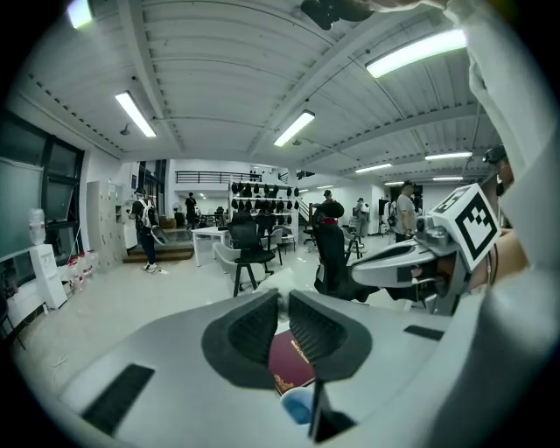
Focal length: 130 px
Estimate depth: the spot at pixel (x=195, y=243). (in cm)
232.3 centimeters.
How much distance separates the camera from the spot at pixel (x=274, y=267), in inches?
96.3 inches.
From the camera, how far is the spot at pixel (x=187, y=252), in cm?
285.7 centimeters.
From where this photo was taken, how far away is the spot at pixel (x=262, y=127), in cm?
224.2 centimeters.
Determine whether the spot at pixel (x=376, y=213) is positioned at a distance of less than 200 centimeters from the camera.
No.
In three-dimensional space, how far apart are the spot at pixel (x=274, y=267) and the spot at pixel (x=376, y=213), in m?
4.439 meters.
